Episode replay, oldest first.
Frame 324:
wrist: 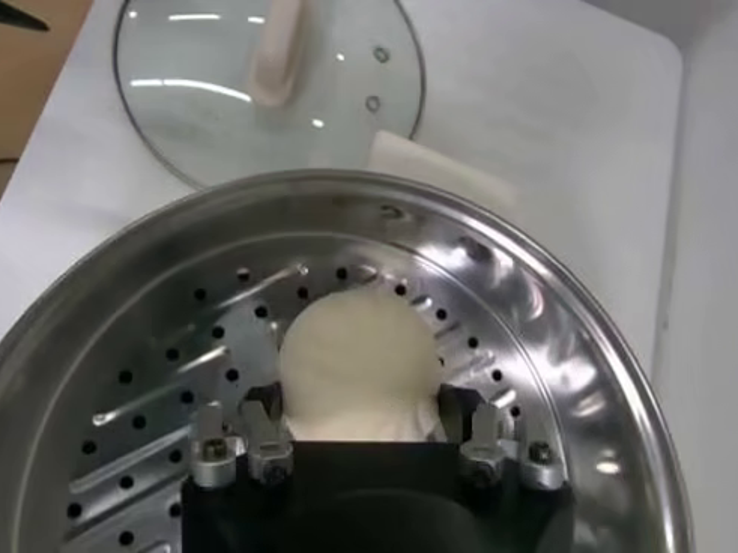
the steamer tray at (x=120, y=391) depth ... 233mm.
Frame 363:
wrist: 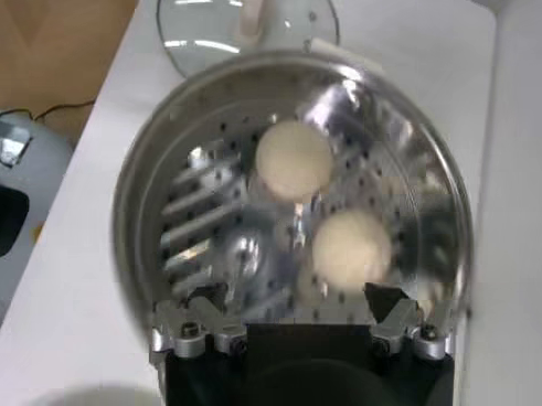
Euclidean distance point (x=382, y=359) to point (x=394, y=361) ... 5mm.
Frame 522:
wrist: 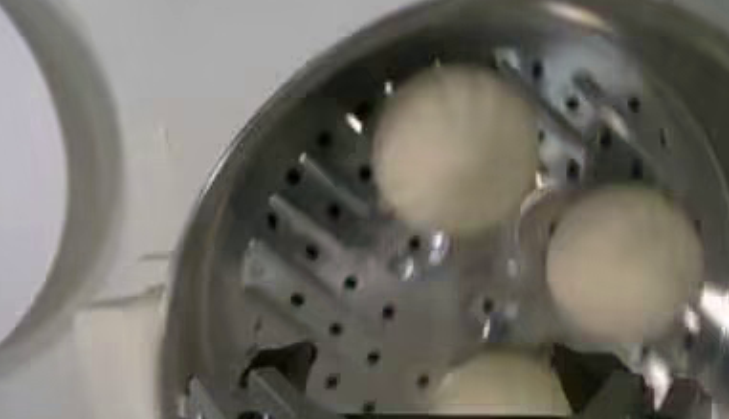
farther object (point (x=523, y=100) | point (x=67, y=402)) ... Point (x=67, y=402).
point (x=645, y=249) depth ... 276mm.
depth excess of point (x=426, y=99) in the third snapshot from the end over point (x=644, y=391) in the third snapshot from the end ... 265mm.
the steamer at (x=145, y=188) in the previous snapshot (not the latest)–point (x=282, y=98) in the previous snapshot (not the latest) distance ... 164mm.
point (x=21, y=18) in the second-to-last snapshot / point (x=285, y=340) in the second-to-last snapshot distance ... 1640mm.
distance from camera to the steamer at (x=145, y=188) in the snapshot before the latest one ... 321mm.
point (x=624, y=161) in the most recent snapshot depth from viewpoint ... 308mm.
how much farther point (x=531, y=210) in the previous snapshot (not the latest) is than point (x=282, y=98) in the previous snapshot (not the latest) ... 104mm.
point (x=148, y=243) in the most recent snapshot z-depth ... 443mm.
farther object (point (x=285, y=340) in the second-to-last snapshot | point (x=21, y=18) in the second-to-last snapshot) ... Point (x=21, y=18) in the second-to-last snapshot.
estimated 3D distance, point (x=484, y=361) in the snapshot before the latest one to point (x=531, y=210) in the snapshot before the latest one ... 215mm.
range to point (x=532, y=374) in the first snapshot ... 272mm.
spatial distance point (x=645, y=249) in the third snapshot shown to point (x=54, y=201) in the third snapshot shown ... 348mm.
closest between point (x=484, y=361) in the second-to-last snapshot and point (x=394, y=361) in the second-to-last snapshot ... Point (x=394, y=361) in the second-to-last snapshot.
